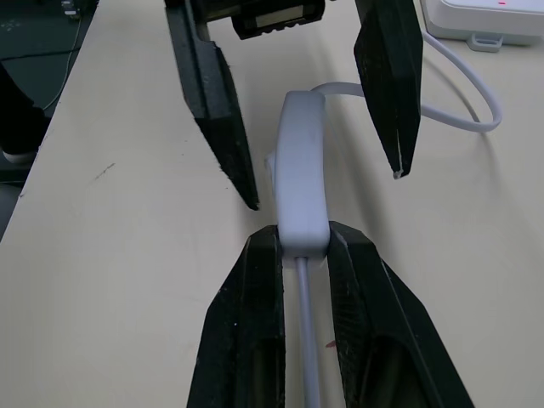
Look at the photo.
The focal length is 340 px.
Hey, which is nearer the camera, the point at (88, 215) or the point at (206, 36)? The point at (206, 36).
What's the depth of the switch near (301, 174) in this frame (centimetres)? ~9.4 centimeters.
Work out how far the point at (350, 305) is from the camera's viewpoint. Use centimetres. ~6.9 centimeters.
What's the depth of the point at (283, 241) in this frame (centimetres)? ~8.8 centimeters.
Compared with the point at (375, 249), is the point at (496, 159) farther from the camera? Yes.
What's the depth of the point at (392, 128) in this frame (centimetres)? ~10.7 centimeters.
